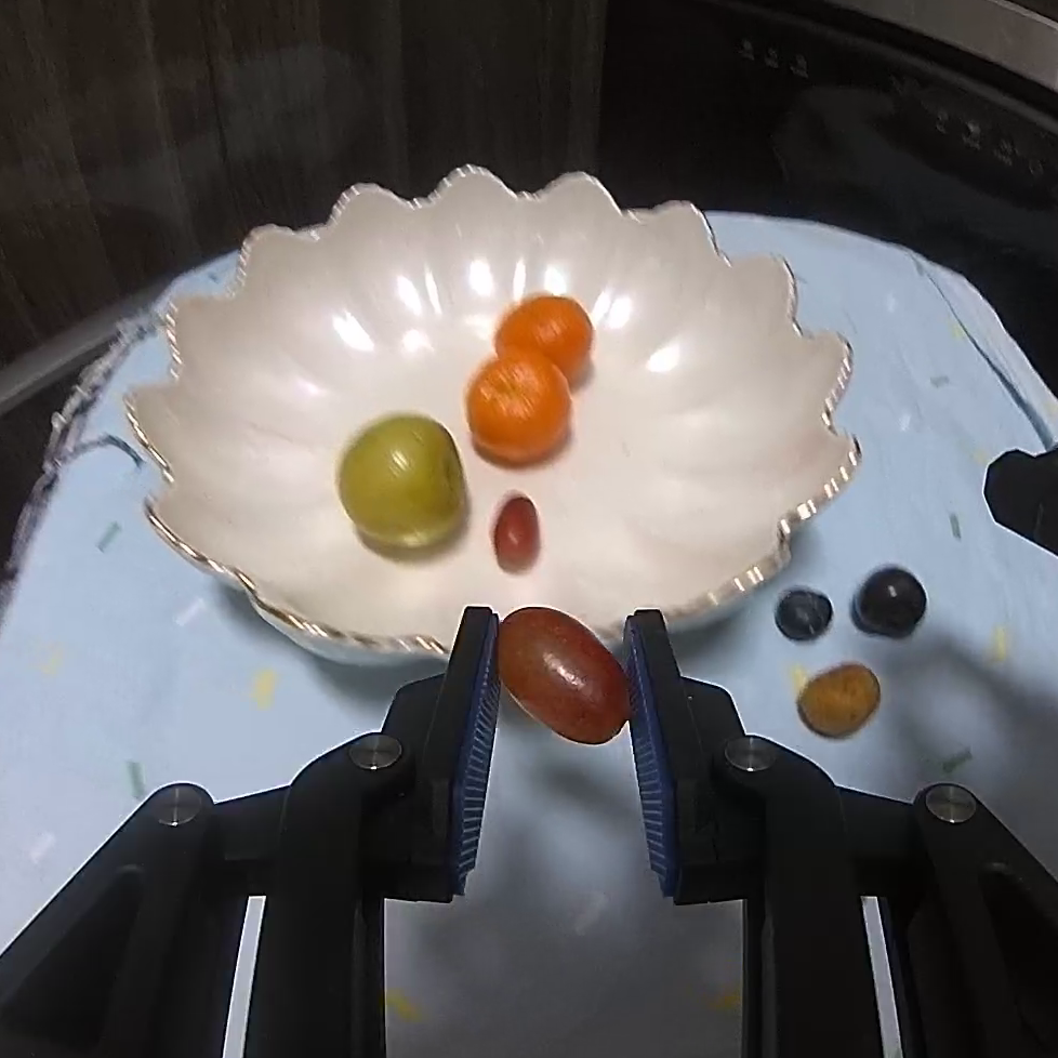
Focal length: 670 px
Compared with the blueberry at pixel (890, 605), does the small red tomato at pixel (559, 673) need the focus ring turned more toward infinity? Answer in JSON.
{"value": "no"}
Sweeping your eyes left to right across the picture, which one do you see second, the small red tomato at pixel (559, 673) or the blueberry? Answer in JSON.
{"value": "the blueberry"}
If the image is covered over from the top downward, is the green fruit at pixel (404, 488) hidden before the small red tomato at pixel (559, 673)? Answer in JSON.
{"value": "yes"}
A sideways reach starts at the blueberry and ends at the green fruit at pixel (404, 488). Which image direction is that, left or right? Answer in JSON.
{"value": "left"}
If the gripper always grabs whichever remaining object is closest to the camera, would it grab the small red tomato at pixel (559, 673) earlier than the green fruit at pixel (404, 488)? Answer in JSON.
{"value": "yes"}
